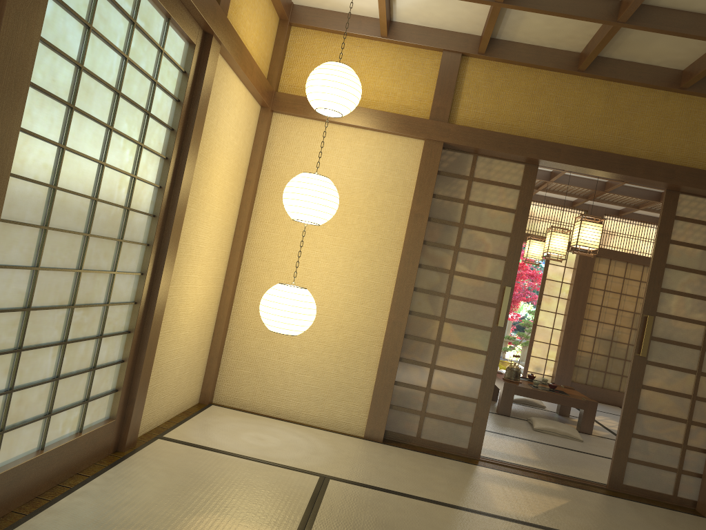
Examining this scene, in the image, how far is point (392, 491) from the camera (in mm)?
3407

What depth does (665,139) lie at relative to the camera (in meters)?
4.39

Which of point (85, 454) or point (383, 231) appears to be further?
point (383, 231)

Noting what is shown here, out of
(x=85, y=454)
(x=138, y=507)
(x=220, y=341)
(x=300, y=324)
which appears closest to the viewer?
(x=138, y=507)

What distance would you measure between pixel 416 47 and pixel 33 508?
149 inches

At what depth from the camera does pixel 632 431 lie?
4.45m

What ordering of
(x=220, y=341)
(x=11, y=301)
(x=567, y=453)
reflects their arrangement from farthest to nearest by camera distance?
(x=567, y=453) > (x=220, y=341) > (x=11, y=301)

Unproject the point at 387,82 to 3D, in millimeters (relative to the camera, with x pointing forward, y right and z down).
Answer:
(4564, 260, -1361)

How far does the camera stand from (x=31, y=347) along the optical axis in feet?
7.42

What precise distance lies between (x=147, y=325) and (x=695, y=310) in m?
3.79

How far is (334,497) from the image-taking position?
10.3 ft

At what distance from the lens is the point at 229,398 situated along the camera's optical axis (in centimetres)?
457

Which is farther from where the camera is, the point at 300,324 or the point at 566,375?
the point at 566,375

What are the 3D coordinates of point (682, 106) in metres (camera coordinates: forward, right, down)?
(4.39, 2.37, -1.14)

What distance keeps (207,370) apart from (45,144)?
8.71ft

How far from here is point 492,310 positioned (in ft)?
15.0

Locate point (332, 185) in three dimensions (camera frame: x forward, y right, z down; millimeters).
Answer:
(3823, -127, -494)

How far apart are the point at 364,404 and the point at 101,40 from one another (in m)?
3.04

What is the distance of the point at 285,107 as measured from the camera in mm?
4548

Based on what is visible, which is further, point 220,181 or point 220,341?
point 220,341

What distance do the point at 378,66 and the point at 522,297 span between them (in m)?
9.83

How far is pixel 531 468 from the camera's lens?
14.9 feet

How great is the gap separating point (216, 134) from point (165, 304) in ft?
3.62
